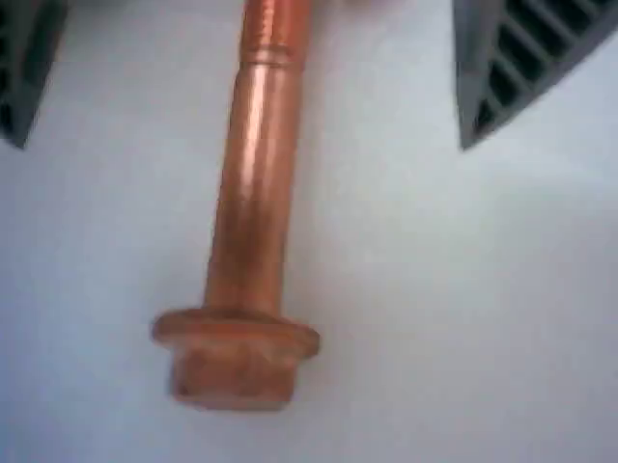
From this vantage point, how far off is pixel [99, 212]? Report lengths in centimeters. Close to 15.0 centimeters.
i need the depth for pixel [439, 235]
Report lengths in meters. Roughly 0.156 meters from the viewpoint.
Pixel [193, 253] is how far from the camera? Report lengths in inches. It's 6.1 inches away.
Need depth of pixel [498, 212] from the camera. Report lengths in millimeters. Depth: 155 millimeters.
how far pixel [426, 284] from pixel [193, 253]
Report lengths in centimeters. It comes to 8.4 centimeters.
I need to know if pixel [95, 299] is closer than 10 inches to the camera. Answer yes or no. yes
